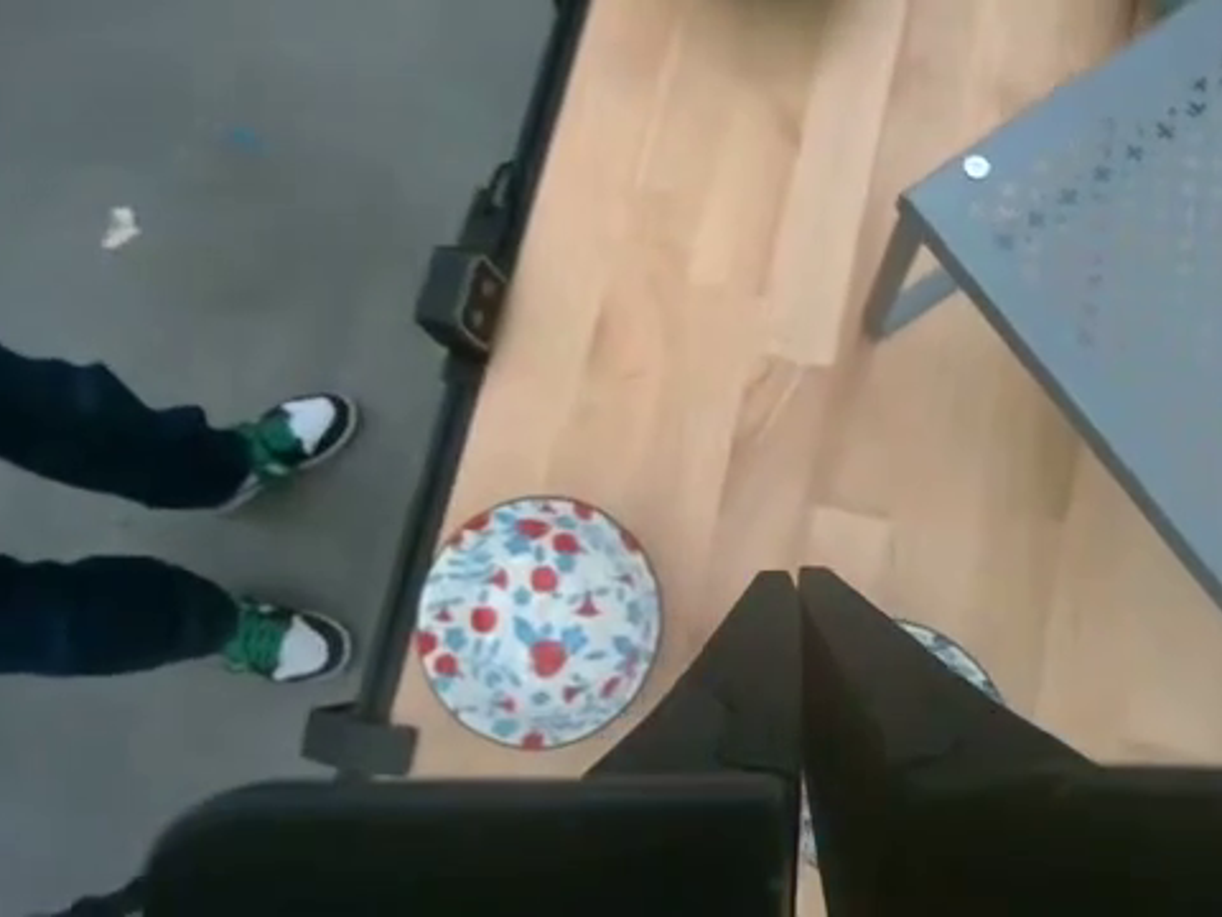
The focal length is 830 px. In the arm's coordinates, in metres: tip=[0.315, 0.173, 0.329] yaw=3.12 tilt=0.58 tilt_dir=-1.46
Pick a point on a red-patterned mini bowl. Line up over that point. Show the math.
Red-patterned mini bowl: at (538, 602)
Going straight down, the gripper lands at: (793, 636)
Offset right in the picture ≈ -0.133 m
Offset up in the picture ≈ 0.017 m
Picture right, in the arm's axes = (cos(yaw), sin(yaw)) = (cos(3.12), sin(3.12)) = (-1.000, 0.022)
Picture up, in the arm's axes = (-sin(yaw), cos(yaw)) = (-0.022, -1.000)
Move = offset right × picture right + offset up × picture up = -0.133 × (-1.000, 0.022) + 0.017 × (-0.022, -1.000) = (0.133, -0.020) m
Goal = tip + move = (0.315, 0.173) + (0.133, -0.020) = (0.448, 0.153) m
Length of the move = √(0.133² + (-0.020)²) = 0.134 m
Already lined up (within 0.02 m)? 0.134 ≥ 0.02, so no
